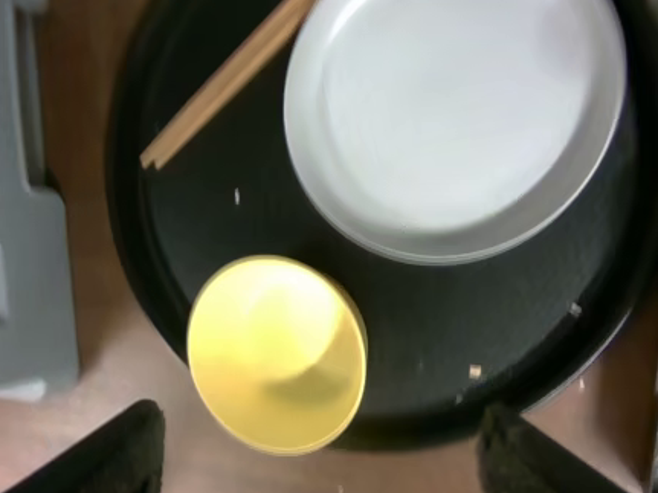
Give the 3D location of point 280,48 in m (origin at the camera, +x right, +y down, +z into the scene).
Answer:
(-0.033, -0.135, 0.335)

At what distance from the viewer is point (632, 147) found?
268mm

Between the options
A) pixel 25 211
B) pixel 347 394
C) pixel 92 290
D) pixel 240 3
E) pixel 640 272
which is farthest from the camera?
pixel 92 290

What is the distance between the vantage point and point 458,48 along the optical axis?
293 mm

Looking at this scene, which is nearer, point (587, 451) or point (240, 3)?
point (587, 451)

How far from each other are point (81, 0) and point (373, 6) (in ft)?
0.82

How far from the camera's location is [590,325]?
0.903 ft

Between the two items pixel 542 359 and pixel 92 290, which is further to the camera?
pixel 92 290

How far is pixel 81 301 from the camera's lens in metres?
0.42

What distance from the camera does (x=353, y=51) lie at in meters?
0.31

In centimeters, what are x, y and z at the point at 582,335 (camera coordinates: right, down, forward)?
(14.1, 4.9, 27.7)

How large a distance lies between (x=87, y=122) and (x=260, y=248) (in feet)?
0.61

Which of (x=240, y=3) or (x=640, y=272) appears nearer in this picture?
(x=640, y=272)

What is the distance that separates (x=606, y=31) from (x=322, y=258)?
0.20 m

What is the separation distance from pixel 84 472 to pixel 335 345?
0.27m

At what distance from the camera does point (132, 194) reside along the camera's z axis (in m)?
0.38

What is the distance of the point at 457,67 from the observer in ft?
0.97

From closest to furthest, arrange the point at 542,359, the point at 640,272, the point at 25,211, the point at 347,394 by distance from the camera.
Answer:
the point at 640,272 < the point at 542,359 < the point at 347,394 < the point at 25,211

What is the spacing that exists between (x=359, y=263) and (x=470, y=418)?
4.64 inches

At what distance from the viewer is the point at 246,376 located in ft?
1.12

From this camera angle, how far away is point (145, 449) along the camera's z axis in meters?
0.09

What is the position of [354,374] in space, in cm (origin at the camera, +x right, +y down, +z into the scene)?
(1.6, 8.2, 31.6)

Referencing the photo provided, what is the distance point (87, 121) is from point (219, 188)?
0.14 m
